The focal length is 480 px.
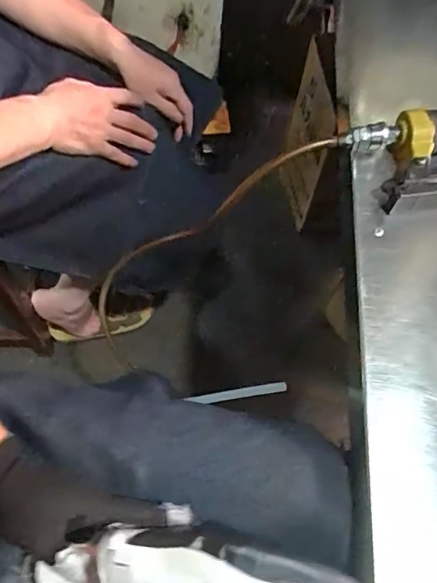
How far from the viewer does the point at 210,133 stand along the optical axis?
1.416 metres

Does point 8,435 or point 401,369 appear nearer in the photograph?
point 8,435

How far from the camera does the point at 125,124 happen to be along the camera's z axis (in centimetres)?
77.1

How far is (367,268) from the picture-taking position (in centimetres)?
48.7

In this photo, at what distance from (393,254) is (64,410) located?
1.139ft

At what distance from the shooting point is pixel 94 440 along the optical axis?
40.3 cm

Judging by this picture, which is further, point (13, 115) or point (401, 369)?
point (13, 115)

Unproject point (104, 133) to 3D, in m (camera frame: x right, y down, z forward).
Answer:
(-0.163, -0.210, 0.762)

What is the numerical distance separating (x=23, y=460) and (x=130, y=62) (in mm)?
664

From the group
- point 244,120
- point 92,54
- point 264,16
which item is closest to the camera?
point 92,54

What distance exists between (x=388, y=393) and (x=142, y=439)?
222 millimetres

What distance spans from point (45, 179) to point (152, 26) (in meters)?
0.727

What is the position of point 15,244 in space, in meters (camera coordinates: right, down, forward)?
(-0.331, -0.065, 0.825)

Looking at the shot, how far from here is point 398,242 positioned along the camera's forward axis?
502 millimetres

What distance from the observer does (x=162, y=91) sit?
85.4cm

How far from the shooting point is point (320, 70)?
1.149 metres

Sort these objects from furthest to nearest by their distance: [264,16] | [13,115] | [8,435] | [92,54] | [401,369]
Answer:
[264,16] → [92,54] → [13,115] → [401,369] → [8,435]

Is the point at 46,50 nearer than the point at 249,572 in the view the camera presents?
No

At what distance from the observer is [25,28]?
2.782 feet

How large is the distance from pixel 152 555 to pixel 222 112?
124.4 cm

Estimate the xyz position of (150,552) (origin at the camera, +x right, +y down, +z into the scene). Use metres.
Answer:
(-0.052, 0.198, 0.331)

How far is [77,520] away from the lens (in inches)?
13.63

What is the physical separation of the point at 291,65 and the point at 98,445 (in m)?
1.170
